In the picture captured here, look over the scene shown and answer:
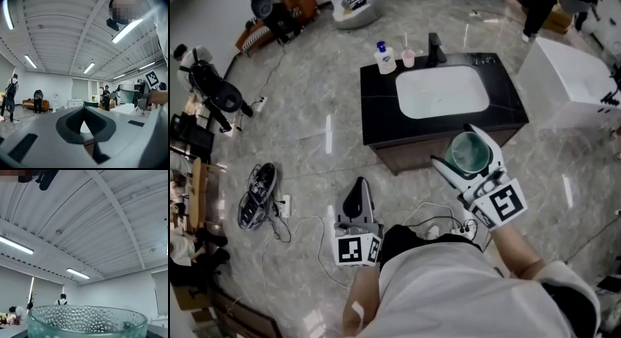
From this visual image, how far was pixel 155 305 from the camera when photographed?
2.11m

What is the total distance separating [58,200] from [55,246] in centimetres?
129.7

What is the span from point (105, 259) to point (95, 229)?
131.9 centimetres

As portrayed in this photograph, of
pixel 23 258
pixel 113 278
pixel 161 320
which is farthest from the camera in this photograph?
pixel 113 278

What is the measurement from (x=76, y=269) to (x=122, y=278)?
211.0 cm

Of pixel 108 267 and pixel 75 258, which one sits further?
pixel 108 267

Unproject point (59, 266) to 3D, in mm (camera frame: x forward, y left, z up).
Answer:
(3511, 1017, -509)

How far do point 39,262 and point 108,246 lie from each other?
2.67 meters

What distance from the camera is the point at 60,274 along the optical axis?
4.22 m

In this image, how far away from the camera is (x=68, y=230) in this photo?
2.06 m

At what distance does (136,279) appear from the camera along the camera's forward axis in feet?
10.29

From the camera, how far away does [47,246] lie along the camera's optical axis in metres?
2.33

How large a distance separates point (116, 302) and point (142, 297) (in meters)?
1.14

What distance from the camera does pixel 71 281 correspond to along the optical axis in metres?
4.76

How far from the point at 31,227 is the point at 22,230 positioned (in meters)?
0.23

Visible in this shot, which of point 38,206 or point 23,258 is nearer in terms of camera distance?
point 38,206

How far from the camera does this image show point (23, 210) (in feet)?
5.15

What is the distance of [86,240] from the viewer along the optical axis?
2313 mm

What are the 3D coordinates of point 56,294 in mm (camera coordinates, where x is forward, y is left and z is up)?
(3940, 1423, -1994)

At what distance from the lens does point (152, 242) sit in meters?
2.14

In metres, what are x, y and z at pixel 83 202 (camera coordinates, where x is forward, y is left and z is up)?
(1.537, 0.010, 0.940)

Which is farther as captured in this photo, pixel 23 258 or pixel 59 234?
pixel 23 258

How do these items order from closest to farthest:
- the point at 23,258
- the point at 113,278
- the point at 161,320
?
1. the point at 161,320
2. the point at 23,258
3. the point at 113,278
